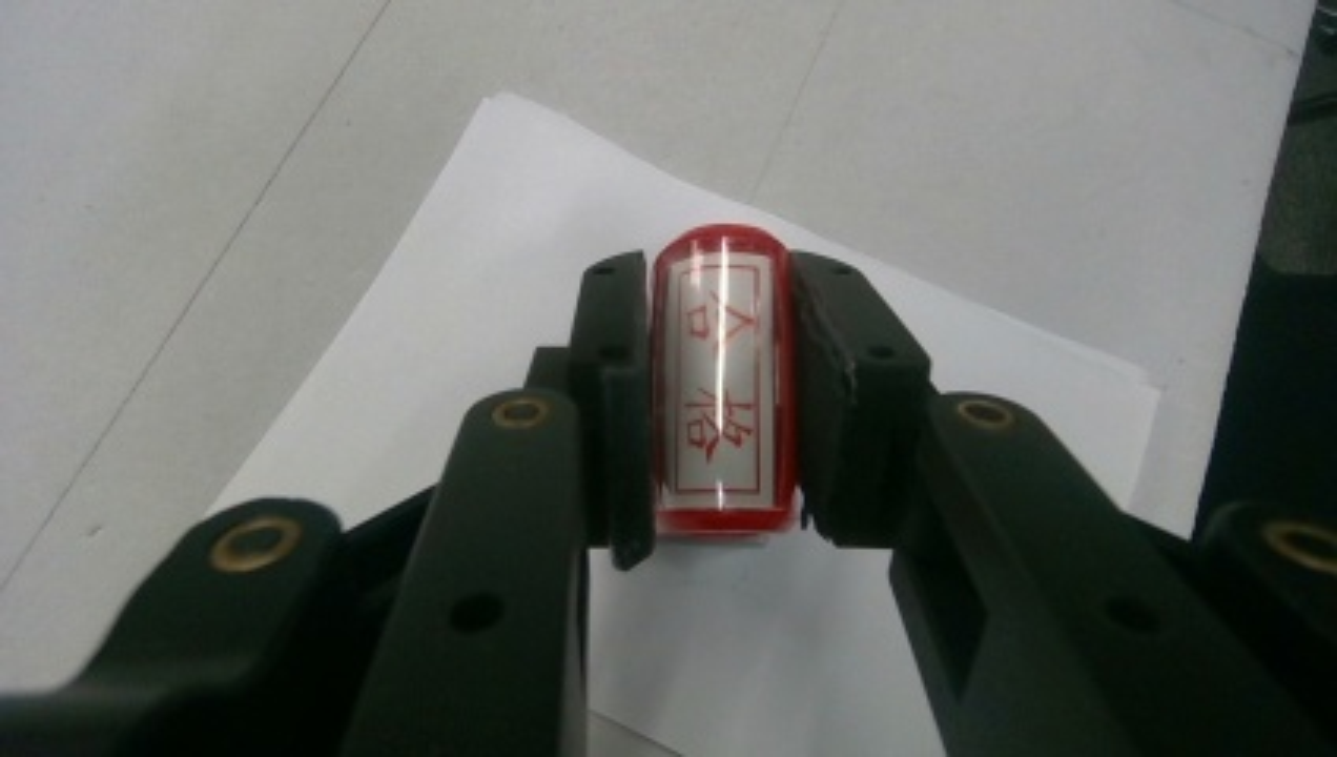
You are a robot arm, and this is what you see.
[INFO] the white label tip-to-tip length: 4cm
